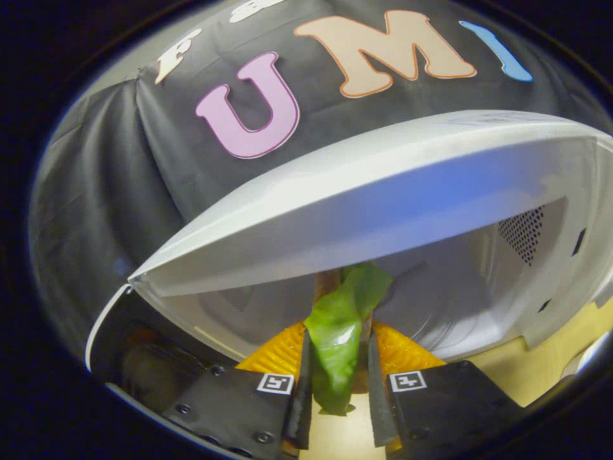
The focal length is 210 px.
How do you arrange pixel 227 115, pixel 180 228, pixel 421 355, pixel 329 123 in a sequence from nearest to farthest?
pixel 421 355 → pixel 329 123 → pixel 227 115 → pixel 180 228

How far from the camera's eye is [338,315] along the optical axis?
10.9cm

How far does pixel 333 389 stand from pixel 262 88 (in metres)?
0.602

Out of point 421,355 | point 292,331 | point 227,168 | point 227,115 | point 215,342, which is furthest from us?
point 227,168

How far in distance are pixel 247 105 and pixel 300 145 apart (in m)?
0.202

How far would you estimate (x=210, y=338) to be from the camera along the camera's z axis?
16.0 cm

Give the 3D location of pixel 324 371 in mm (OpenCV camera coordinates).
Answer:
(6, 89, 88)

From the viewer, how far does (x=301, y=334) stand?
0.113 metres

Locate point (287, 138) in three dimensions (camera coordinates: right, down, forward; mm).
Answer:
(-55, -256, 460)

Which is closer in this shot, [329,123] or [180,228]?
[329,123]

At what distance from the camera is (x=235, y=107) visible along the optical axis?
0.437 m

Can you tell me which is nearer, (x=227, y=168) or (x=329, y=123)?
(x=329, y=123)

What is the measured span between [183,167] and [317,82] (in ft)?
1.765

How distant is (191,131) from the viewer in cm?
51.5

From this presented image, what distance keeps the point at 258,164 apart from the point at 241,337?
47.6cm

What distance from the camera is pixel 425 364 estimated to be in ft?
0.210

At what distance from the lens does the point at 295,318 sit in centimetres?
26.0

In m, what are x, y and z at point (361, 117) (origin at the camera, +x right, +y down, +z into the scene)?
(0.113, -0.288, 0.383)

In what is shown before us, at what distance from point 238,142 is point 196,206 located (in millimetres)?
343

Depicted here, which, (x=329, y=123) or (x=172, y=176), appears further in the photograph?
(x=172, y=176)

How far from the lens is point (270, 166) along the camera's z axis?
52.0cm

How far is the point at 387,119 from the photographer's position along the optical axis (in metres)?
0.367

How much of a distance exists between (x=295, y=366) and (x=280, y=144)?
51.1 centimetres
